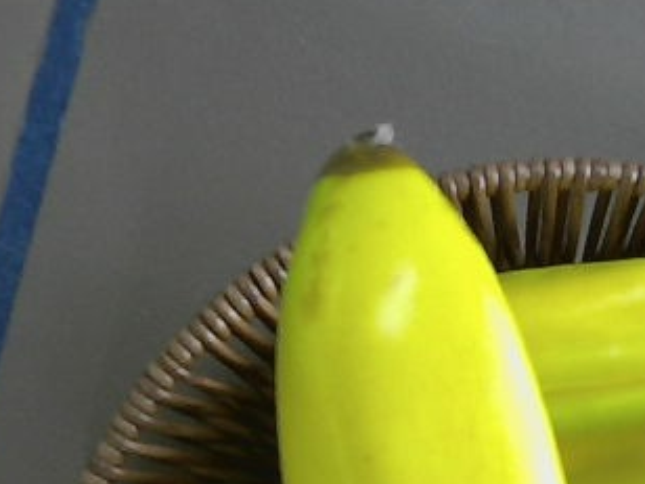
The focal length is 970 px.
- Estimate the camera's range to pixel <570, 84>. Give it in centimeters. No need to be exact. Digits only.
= 25
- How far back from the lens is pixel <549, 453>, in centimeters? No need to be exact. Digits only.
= 12
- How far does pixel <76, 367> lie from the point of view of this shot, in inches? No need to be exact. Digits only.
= 10
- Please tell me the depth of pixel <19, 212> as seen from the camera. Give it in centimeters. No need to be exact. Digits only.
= 25
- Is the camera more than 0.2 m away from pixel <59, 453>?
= yes
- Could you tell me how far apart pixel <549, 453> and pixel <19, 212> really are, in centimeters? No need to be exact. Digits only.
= 17
